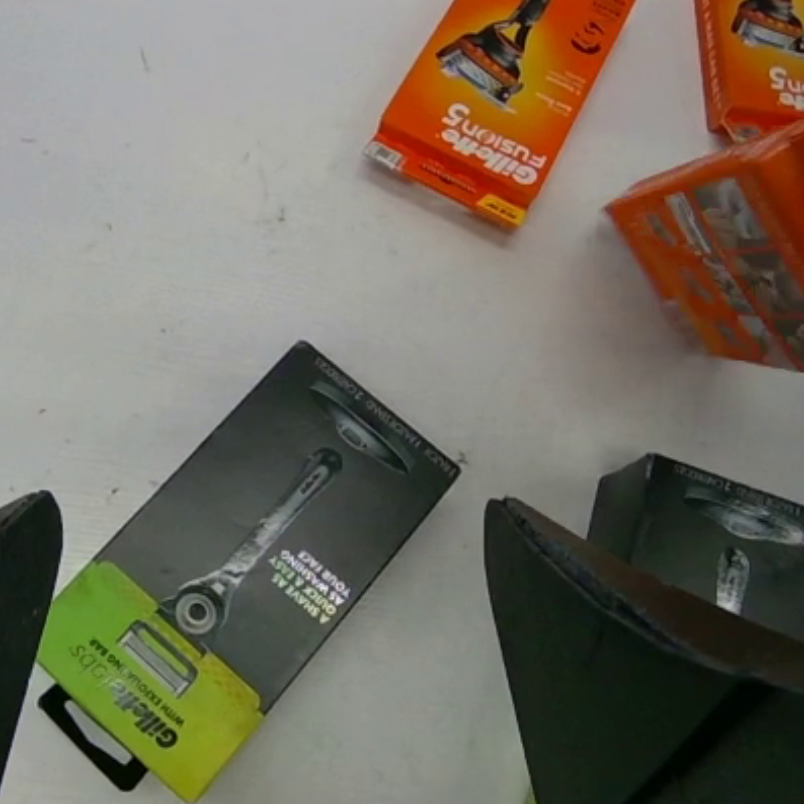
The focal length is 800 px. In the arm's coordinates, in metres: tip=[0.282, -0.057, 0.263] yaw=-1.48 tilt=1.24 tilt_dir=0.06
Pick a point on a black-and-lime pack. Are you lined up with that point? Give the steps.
Black-and-lime pack: pixel (205, 606)
Spot straight below the gripper: (245, 617)
Offset right in the image: about -0.017 m
Offset up in the image: about 0.004 m
Image right, in the arm's axes = (cos(yaw), sin(yaw)) = (cos(-1.48), sin(-1.48)) = (0.091, -0.996)
Image up, in the arm's axes = (-sin(yaw), cos(yaw)) = (0.996, 0.091)
Move = offset right * image right + offset up * image up = -0.017 * (0.091, -0.996) + 0.004 * (0.996, 0.091) = (0.002, 0.017) m
Goal = tip + move = (0.282, -0.057) + (0.002, 0.017) = (0.284, -0.040) m
Distance to move = sqrt(0.002^2 + 0.017^2) = 0.017 m
Lined up (within 0.02 m)? 0.017 < 0.02, so yes
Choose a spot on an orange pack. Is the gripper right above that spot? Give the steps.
Orange pack: pixel (474, 126)
Spot straight below the gripper: (245, 617)
Offset right in the image: about 0.121 m
Offset up in the image: about 0.278 m
Image right, in the arm's axes = (cos(yaw), sin(yaw)) = (cos(-1.48), sin(-1.48)) = (0.091, -0.996)
Image up, in the arm's axes = (-sin(yaw), cos(yaw)) = (0.996, 0.091)
Move = offset right * image right + offset up * image up = 0.121 * (0.091, -0.996) + 0.278 * (0.996, 0.091) = (0.288, -0.095) m
Goal = tip + move = (0.282, -0.057) + (0.288, -0.095) = (0.570, -0.152) m
Distance to move = sqrt(0.288^2 + (-0.095)^2) = 0.303 m
Lined up (within 0.02 m)? 0.303 >= 0.02, so no
